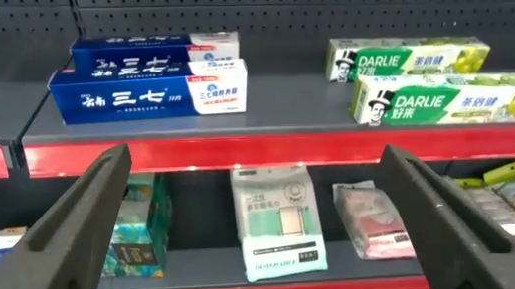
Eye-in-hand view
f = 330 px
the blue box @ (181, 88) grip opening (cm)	6.2
